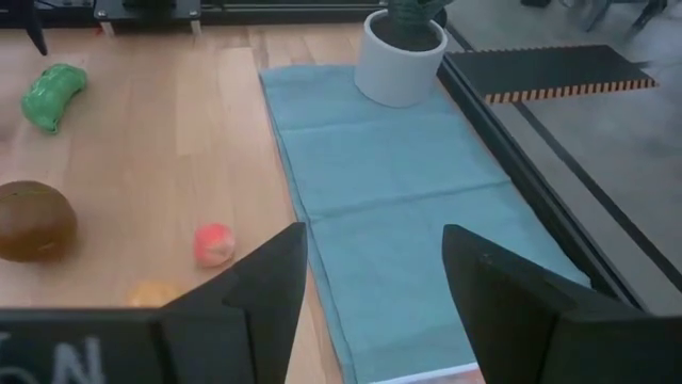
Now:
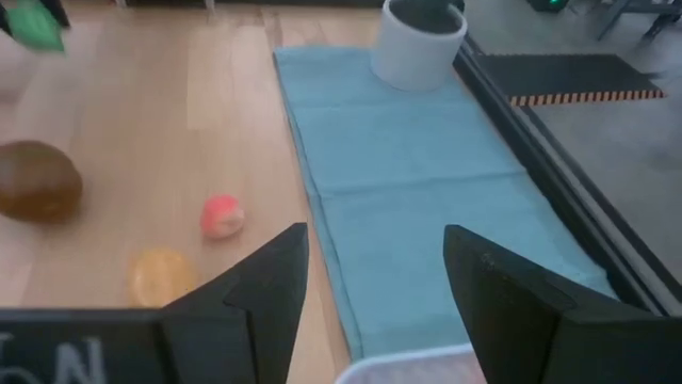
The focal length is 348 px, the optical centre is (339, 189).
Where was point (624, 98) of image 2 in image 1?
[617, 89]
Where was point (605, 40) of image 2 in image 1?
[595, 30]
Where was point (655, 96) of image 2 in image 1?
[647, 85]
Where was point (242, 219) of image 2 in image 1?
[233, 246]
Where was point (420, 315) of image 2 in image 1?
[408, 331]
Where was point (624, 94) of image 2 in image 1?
[616, 85]
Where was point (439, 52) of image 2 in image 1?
[421, 68]
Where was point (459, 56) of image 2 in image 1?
[442, 66]
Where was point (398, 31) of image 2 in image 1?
[379, 49]
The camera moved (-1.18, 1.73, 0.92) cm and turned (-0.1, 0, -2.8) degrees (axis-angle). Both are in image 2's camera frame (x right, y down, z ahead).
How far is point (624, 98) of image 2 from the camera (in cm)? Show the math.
Same point in image 1: (617, 89)
Lens distortion: small
With the camera's turn undone = (617, 89) rotated by (0.1, 0, 2.8) degrees = (622, 102)
Parallax in y = 102 − 98 = 4 px, too small to triangulate
Depth ≈ 212.7 cm
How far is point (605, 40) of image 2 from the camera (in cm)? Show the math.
Same point in image 1: (595, 30)
Lens distortion: small
With the camera's turn undone = (595, 30) rotated by (0.1, 0, 2.8) degrees = (603, 42)
Parallax in x = 603 − 605 = -2 px, too small to triangulate
Depth ≈ 251.9 cm
